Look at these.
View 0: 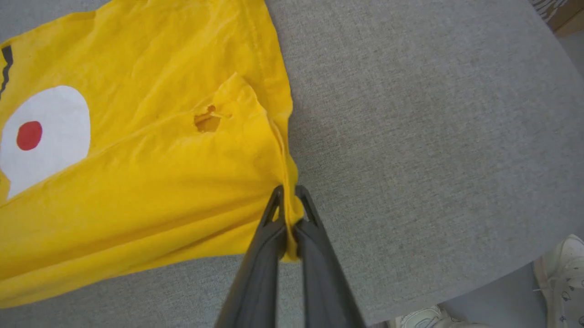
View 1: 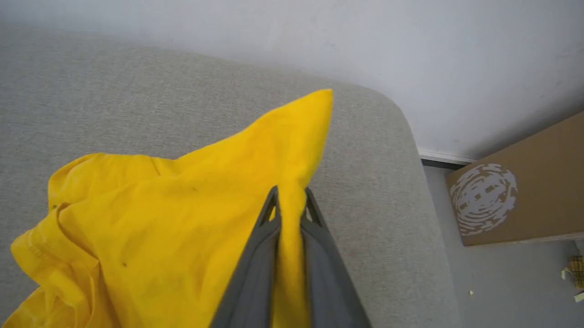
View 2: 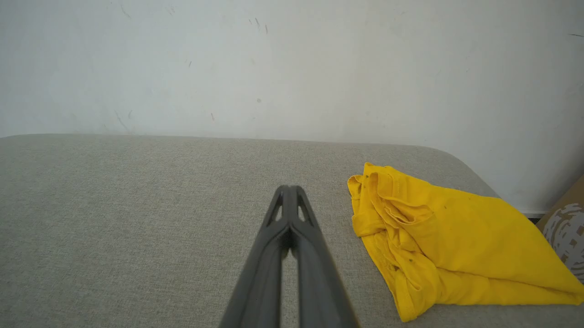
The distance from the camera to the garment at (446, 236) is 234mm.
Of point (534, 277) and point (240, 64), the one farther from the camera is point (240, 64).
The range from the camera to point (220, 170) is 359mm.
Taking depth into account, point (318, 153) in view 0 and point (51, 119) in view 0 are 192mm apart.
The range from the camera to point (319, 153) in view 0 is 145mm.
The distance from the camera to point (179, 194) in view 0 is 133mm.
